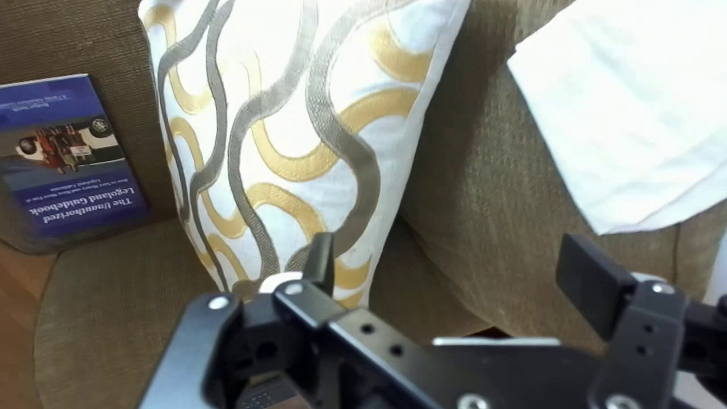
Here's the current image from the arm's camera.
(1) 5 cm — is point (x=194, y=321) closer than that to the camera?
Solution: no
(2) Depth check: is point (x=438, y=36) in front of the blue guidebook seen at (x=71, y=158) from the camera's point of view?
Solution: yes
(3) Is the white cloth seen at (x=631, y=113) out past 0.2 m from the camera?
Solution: yes
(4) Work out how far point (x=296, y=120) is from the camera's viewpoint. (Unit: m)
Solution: around 0.318 m
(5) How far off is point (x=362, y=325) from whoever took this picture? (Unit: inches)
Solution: around 3.6 in
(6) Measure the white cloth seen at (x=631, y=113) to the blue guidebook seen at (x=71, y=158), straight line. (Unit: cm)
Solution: around 68.6 cm
